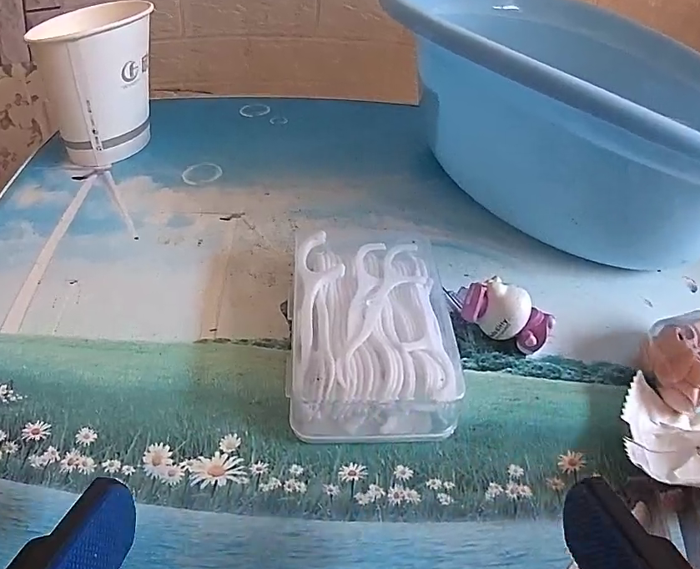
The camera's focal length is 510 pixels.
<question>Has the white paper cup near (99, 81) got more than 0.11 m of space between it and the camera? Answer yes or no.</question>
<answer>Yes</answer>
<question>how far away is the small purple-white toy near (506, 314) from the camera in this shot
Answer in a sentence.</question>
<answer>The small purple-white toy near (506, 314) has a depth from the camera of 0.18 m.</answer>
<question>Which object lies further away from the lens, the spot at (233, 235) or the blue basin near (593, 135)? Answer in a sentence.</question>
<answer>As for the spot at (233, 235) and the blue basin near (593, 135), the farther away is the spot at (233, 235).</answer>
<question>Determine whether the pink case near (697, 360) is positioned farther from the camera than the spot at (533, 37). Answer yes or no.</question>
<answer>No</answer>
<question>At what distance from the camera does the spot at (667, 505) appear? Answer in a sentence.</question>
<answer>The camera is separated from the spot at (667, 505) by 0.15 m.</answer>
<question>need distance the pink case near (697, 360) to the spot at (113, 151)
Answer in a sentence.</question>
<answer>As the crow flies, the pink case near (697, 360) to the spot at (113, 151) is 0.30 m.</answer>
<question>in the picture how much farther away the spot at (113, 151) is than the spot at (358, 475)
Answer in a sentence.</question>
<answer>Compared with the spot at (358, 475), the spot at (113, 151) is farther from the lens by 0.12 m.</answer>
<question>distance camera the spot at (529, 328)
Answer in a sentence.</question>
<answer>From where the picture was taken, the spot at (529, 328) is about 0.18 m away.</answer>
